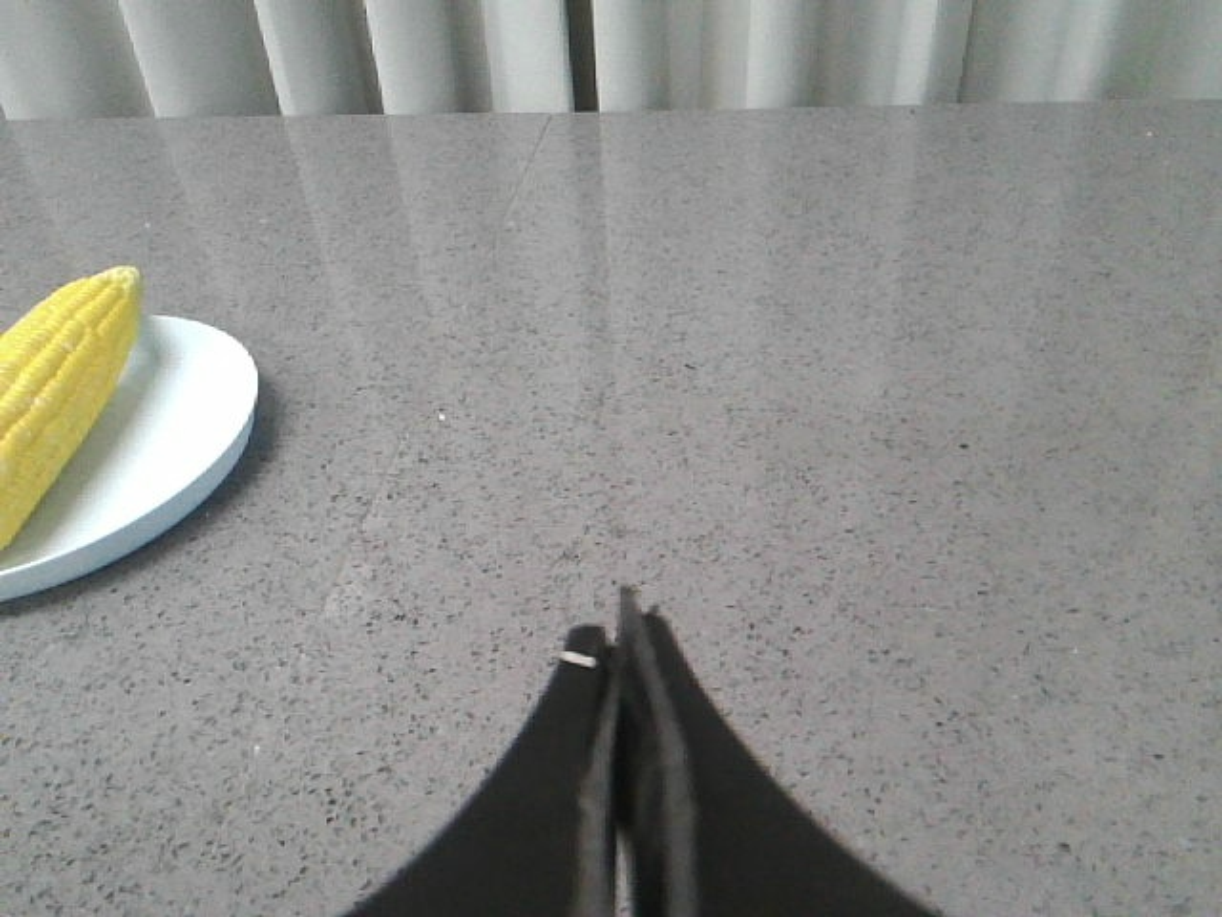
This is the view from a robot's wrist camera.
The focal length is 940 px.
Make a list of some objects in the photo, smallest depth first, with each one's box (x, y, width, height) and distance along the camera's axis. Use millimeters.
- yellow corn cob: [0, 267, 141, 283]; 388 mm
- white plate: [0, 315, 258, 287]; 415 mm

